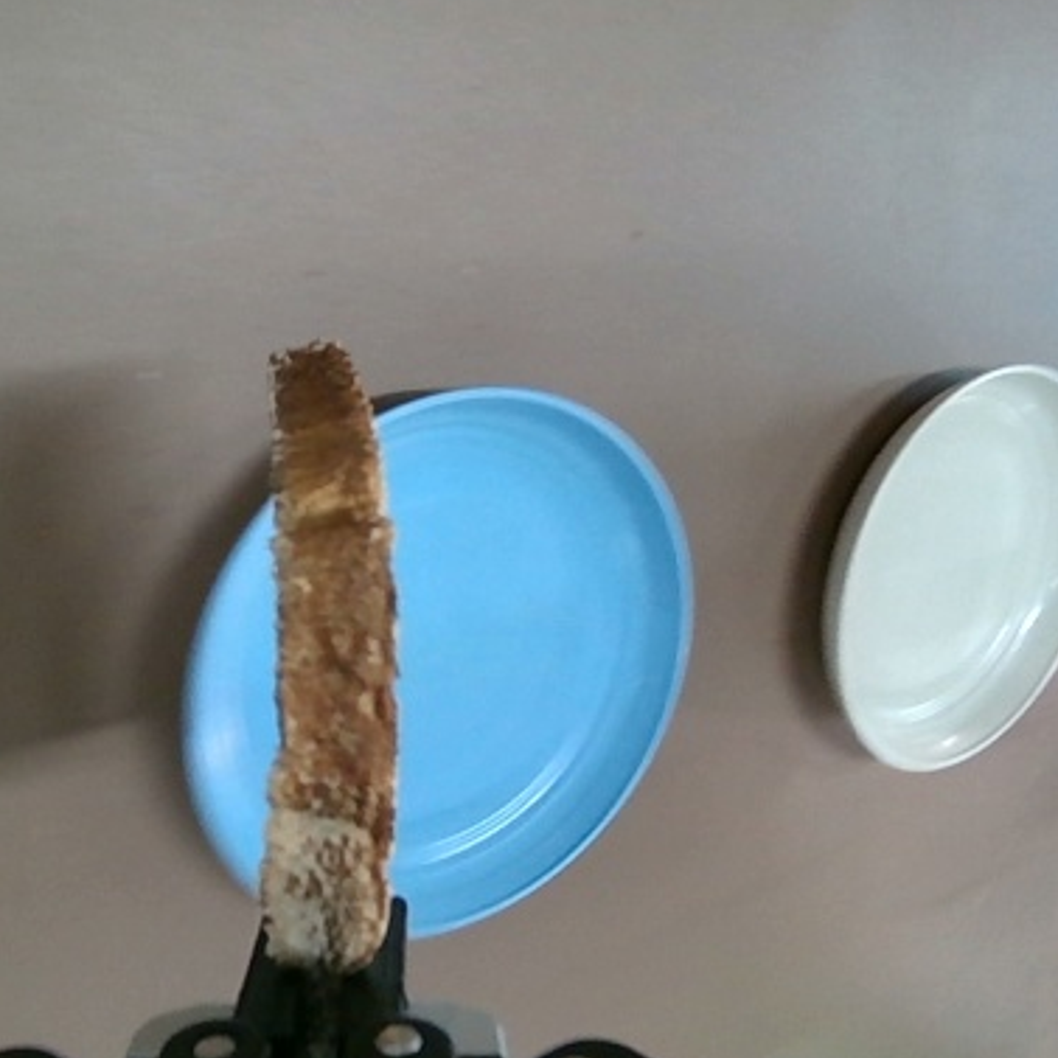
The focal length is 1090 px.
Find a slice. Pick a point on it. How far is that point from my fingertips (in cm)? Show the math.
Where the fingertips would meet: pixel (336, 962), depth ≈ 16.4 cm
Slice: pixel (324, 882), depth ≈ 13.1 cm
Ahead = object depth - fingertip depth = 13.1 - 16.4 = -3.3 cm
Right of the fingertips ≈ 0.1 cm
Down from the fingertips ≈ -2.2 cm
Total distance = √(ahead² + right² + down²) = √((-3.3)² + 0.1² + (-2.2)²) = 4.0 cm
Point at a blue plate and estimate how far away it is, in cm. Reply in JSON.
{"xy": [543, 551], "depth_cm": 40.3}
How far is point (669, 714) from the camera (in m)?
0.470
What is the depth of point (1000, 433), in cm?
52.1
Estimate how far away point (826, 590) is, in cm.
50.1
